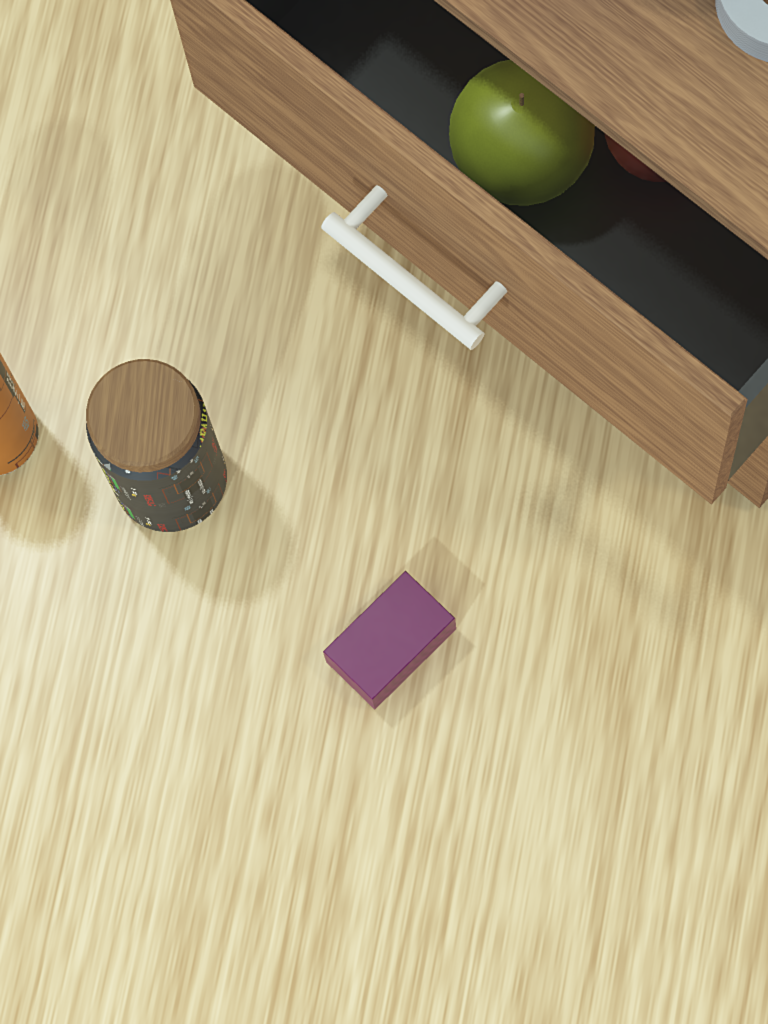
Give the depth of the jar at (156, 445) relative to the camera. Approximately 1.49 m.
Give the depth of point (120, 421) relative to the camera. Approximately 1.49 m.
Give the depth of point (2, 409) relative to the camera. Approximately 1.54 m.
